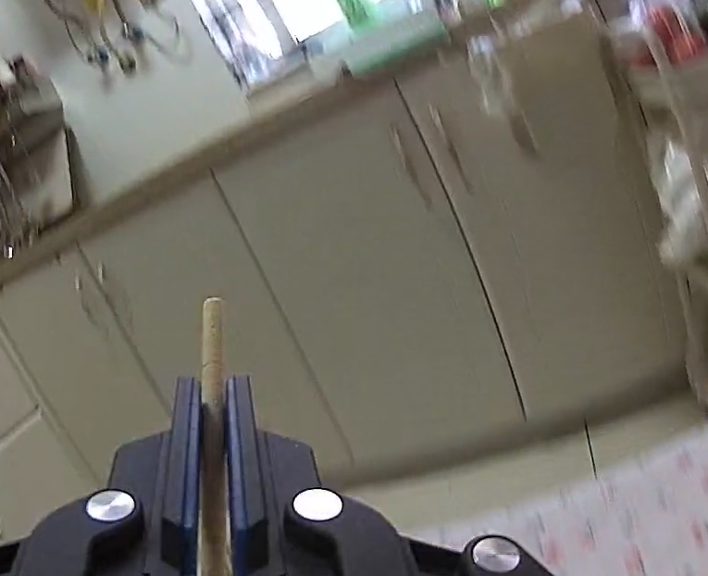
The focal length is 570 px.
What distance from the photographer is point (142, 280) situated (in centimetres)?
111.2

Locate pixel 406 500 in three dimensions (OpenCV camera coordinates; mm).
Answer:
(124, 433, 1120)

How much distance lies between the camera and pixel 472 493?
41.67 inches

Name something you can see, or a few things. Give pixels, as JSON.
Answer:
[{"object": "single wooden chopstick", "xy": [213, 341]}]

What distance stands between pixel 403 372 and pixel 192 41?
1065 mm

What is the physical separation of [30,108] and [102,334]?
806 millimetres

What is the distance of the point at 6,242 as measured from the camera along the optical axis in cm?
158.6

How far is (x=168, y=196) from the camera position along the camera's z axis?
1031 mm

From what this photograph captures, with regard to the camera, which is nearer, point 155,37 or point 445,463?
point 445,463

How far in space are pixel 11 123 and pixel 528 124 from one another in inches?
57.85

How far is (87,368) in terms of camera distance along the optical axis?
1.236m

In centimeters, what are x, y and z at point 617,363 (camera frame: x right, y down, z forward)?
(50.2, 14.2, 98.3)

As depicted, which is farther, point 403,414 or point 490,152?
point 403,414

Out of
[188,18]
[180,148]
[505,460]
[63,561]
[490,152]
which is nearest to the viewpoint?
[63,561]

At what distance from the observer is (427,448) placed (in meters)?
1.145

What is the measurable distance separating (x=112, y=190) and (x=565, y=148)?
1374 millimetres

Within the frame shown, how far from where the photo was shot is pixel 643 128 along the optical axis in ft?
2.437

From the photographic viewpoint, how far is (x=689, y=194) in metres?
0.656
